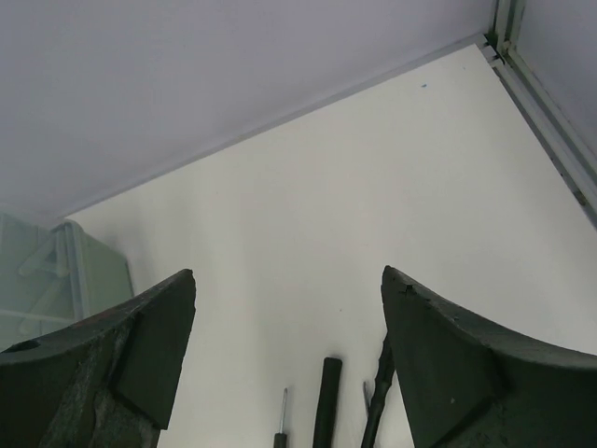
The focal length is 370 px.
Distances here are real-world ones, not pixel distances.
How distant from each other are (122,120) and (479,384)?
22.83 inches

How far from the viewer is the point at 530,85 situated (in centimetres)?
48.1

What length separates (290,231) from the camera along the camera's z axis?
0.50 meters

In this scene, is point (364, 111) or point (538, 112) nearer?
point (538, 112)

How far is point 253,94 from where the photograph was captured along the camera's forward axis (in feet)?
1.77

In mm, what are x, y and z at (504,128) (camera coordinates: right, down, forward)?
(259, -124, 455)

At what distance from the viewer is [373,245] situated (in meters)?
0.45

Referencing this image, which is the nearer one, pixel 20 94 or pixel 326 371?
pixel 326 371

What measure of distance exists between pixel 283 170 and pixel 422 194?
0.20 metres

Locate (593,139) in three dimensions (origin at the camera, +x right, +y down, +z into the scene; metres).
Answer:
(0.340, -0.101, 0.416)

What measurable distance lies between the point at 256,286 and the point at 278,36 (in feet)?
1.07

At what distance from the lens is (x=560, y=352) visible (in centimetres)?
7.2

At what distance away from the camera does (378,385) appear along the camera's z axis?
0.39 metres

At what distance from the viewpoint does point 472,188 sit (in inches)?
17.27

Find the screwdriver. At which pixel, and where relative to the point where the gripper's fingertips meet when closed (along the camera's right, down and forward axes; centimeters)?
(282, 411), offset (-1.5, 18.8, 26.3)

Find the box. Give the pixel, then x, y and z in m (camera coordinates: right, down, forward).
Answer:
(65, 281), at (-0.281, 0.066, 0.438)

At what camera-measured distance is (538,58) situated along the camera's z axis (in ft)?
1.56

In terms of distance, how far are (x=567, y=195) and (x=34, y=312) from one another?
59.4 centimetres

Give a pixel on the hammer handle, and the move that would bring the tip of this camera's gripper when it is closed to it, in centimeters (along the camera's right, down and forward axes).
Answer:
(328, 402), offset (3.6, 16.7, 24.0)
